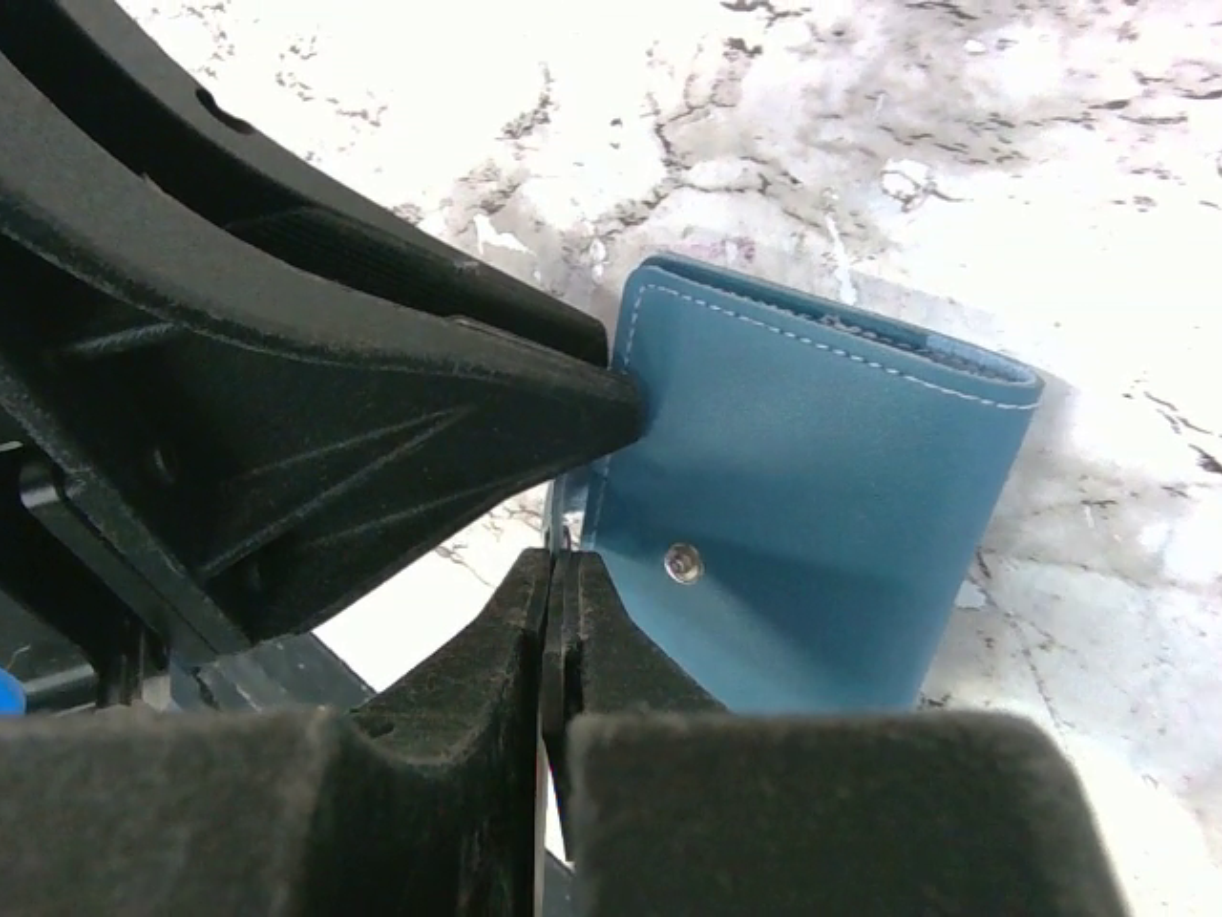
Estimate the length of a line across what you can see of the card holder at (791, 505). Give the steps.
Physical span: about 6.5 cm
Edges: (614, 454), (969, 561)
Span in the image = sqrt((969 - 614)^2 + (561 - 454)^2) = 371 px
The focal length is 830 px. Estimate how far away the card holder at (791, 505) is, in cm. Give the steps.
Depth = focal length * physical span / span in the image = 830 * 6.5 / 371 = 14.5 cm
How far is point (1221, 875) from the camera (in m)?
0.136
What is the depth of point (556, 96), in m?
0.176
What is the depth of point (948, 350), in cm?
13.7
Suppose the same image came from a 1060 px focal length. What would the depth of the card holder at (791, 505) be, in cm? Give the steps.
Depth = focal length * physical span / span in the image = 1060 * 6.5 / 371 = 18.6 cm
